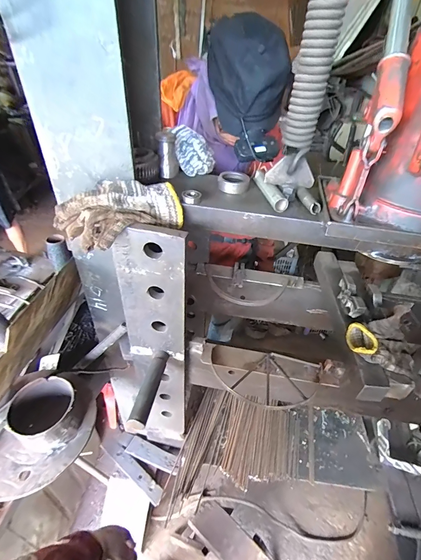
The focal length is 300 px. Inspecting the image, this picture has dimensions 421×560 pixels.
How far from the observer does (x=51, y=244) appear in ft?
2.69

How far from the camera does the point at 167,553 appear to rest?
112.6cm

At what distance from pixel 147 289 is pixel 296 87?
40.4cm

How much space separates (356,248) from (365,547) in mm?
1278

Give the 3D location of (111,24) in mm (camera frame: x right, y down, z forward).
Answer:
(-124, -322, 376)

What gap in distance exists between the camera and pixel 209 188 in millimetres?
562

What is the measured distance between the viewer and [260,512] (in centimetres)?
119.3

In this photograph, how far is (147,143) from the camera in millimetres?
603

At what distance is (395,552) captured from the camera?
1097mm

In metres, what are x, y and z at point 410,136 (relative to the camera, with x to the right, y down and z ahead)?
(0.282, -0.203, 0.409)

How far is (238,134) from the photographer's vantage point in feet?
2.15

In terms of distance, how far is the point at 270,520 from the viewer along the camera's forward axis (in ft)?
3.85

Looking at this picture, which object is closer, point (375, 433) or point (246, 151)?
point (246, 151)

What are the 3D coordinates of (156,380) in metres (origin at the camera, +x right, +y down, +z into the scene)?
(-0.109, 0.203, 0.610)

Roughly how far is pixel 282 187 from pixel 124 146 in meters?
0.28

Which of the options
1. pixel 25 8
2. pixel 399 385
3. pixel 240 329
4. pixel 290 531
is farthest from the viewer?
pixel 240 329

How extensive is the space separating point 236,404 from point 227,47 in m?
1.07

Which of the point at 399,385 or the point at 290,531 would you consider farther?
the point at 290,531

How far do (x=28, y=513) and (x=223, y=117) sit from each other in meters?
1.13

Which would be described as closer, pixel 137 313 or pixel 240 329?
pixel 137 313

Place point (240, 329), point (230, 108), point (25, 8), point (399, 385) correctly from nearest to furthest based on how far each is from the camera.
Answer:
point (25, 8) → point (399, 385) → point (230, 108) → point (240, 329)

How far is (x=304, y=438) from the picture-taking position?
1.04 metres

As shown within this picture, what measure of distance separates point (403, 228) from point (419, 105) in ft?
0.55
